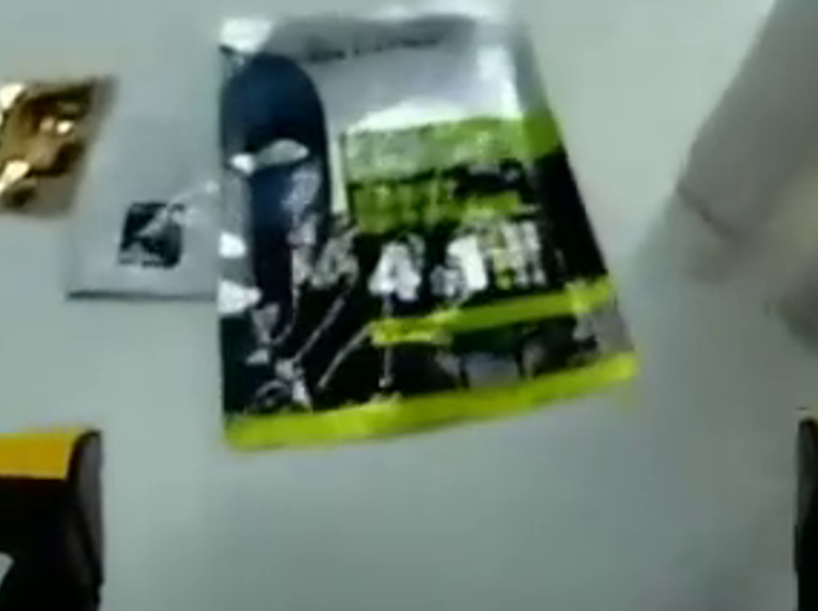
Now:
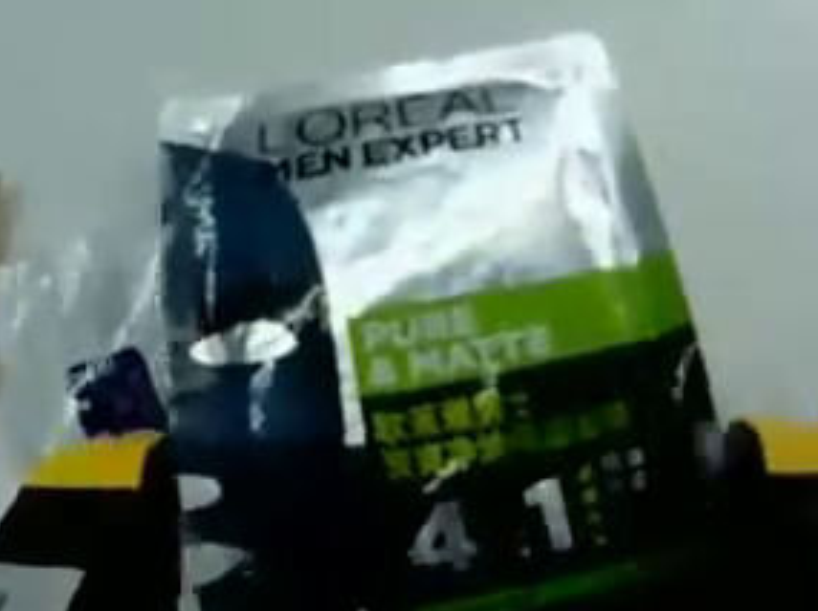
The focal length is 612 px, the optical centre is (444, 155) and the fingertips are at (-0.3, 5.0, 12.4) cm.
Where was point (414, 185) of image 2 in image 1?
[385, 67]
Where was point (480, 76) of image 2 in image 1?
[431, 9]
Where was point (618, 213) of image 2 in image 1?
[517, 88]
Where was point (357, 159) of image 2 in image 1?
[349, 52]
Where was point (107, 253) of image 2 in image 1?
[178, 117]
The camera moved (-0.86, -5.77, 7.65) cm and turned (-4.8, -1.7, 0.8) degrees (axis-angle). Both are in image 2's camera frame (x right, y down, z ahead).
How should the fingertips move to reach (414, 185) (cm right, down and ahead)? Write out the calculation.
Same point in image 1: (385, 67)
Lens distortion: small
Without the rotation = (385, 67) rotated by (4.8, 1.7, -0.8) degrees = (401, 15)
Parallax in y = 15 - 185 = -170 px
Pixels from centre = 15 - 155 = -140 px
Depth = (focal length * move down - pixels from centre * move ahead) / parallax = (612 * (-5.77) - (-140) * 7.65) / (-170) = (-3531.24 - (-1071)) / (-170) = -2460.24 / (-170) = 14.5 cm
Right of the camera = (x - centre x) * depth / focal length = (414 - 444) * 14.5 / 612 = -0.7 cm
Down from the camera = (y - centre y) * depth / focal length = (185 - 155) * 14.5 / 612 = 0.7 cm
From the fingertips = (right, down, depth) - fingertips = (-0.7, 0.7, 14.5) - (-0.3, 5.0, 12.4) = (-0.4, -4.3, 2.1) cm
Between the fingers? no
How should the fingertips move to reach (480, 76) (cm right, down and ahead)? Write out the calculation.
Same point in image 1: (431, 9)
Lens distortion: small
Without the rotation = (431, 9) rotated by (4.8, 1.7, -0.8) degrees = (447, -46)
Parallax in y = -46 - 76 = -122 px
Pixels from centre = -46 - 155 = -201 px
Depth = (focal length * move down - pixels from centre * move ahead) / parallax = (612 * (-5.77) - (-201) * 7.65) / (-122) = (-3531.24 - (-1537.65)) / (-122) = -1993.59 / (-122) = 16.3 cm
Right of the camera = (x - centre x) * depth / focal length = (480 - 444) * 16.3 / 612 = 1.0 cm
Down from the camera = (y - centre y) * depth / focal length = (76 - 155) * 16.3 / 612 = -2.1 cm
From the fingertips = (right, down, depth) - fingertips = (1.0, -2.1, 16.3) - (-0.3, 5.0, 12.4) = (1.3, -7.1, 3.9) cm
Between the fingers? no
